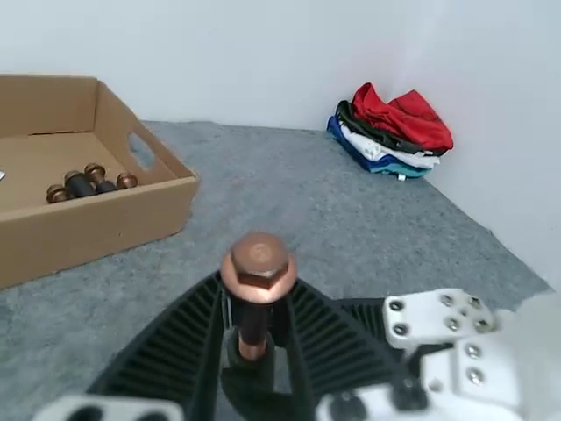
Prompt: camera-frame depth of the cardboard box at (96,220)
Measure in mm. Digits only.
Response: 299

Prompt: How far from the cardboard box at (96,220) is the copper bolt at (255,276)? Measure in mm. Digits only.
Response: 233

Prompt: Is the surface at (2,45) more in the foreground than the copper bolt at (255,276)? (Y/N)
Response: N.

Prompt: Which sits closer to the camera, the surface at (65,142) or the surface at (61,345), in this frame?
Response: surface at (61,345)

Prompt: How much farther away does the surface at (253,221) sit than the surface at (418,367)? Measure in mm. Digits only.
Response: 308

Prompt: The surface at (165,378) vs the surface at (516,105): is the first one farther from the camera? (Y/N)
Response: N.

